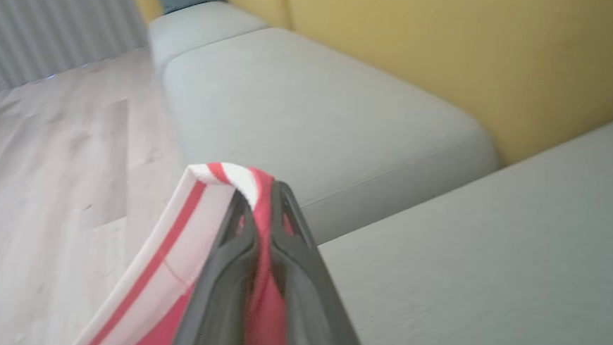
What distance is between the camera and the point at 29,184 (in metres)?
1.378

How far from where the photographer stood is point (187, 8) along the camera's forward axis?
2.212m

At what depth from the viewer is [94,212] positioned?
45.57 inches

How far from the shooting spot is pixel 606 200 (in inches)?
17.15

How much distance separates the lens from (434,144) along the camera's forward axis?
0.640 metres

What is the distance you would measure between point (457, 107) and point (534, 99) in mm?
144

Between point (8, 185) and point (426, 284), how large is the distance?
1.804 m

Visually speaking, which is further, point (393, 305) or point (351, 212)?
point (351, 212)

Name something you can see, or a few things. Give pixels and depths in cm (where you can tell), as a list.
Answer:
- garment [163,289]
- grey sofa seat [516,289]: 35.7 cm

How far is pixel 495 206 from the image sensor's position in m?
0.457

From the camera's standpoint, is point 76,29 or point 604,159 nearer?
point 604,159

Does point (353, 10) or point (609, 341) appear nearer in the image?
point (609, 341)

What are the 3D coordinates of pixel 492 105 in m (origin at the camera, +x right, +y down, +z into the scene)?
(0.357, -0.129, 0.703)

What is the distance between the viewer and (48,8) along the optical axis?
2.641 metres

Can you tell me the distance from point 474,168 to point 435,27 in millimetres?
319

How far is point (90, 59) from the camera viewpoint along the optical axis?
296.6 centimetres

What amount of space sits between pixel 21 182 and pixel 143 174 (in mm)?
644

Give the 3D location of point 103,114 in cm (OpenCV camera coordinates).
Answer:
(-119.7, -34.4, 189.2)
